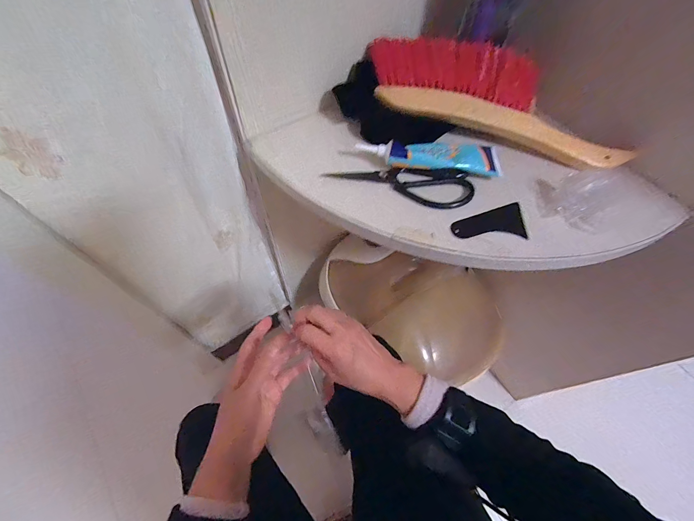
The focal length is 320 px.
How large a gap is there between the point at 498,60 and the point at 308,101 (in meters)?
0.26

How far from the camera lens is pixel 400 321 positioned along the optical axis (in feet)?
2.46

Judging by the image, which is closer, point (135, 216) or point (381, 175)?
point (381, 175)

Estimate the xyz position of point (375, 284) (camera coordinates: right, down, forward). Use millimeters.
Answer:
(70, 58, 772)

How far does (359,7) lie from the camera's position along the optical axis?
1.379 ft

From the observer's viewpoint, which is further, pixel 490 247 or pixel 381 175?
pixel 381 175

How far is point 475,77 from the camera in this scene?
0.43 meters

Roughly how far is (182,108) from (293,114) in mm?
144

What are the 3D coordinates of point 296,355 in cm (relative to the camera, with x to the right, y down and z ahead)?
(-6.5, 12.3, 41.4)

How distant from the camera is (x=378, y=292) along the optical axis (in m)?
0.77

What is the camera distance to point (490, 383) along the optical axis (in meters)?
0.95

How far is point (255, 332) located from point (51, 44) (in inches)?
13.27

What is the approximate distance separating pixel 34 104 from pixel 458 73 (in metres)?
0.48

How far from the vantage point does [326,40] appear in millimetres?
434

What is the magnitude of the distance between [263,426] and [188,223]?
33.8 cm

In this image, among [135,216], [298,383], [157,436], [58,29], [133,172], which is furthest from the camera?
[157,436]

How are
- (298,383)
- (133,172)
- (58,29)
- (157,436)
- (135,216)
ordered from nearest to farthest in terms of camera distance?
1. (58,29)
2. (133,172)
3. (135,216)
4. (298,383)
5. (157,436)

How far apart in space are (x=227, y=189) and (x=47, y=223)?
8.82 inches

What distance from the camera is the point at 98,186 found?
0.40 meters

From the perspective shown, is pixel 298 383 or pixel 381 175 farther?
pixel 298 383

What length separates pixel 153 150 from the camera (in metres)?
0.40

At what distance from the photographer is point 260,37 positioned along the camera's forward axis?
407 millimetres

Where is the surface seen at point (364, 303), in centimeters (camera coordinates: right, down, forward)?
(4.4, 10.8, 81.4)
